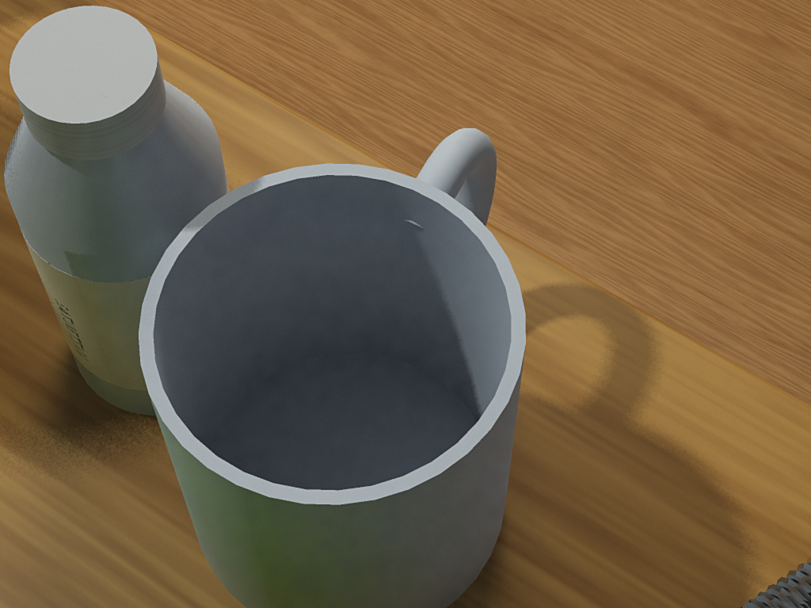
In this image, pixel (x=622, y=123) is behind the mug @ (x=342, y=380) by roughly 0.83 m.
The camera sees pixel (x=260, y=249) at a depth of 0.36 m.
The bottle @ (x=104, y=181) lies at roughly 0.33 m from the camera.
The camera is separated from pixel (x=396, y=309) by 0.39 m.
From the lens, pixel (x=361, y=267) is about 0.38 m away.
